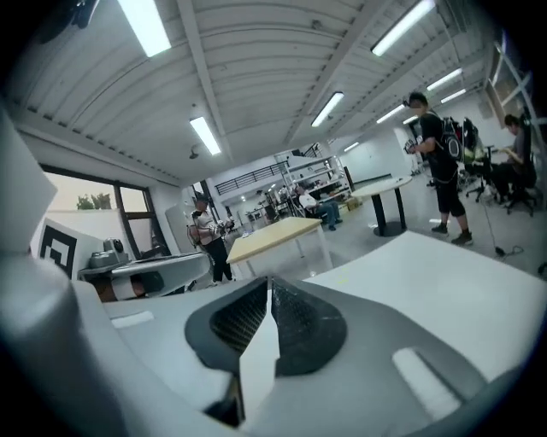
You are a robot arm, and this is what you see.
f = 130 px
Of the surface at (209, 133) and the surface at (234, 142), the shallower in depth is the surface at (209, 133).
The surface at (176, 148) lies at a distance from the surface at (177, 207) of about 119 centimeters.
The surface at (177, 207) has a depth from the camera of 230 centimeters.
